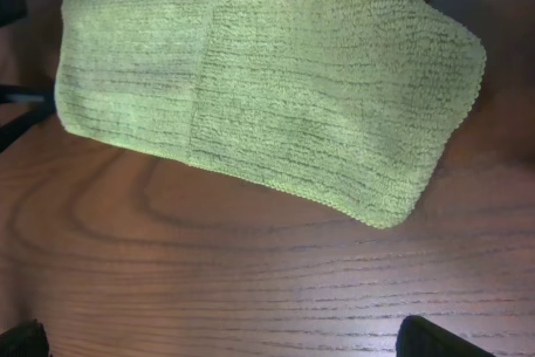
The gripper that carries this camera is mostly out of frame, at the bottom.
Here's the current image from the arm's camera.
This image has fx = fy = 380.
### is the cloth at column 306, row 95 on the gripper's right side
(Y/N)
Y

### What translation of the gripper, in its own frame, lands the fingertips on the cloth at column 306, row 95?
1.8 inches to the right, 1.7 inches up, 5.1 inches forward

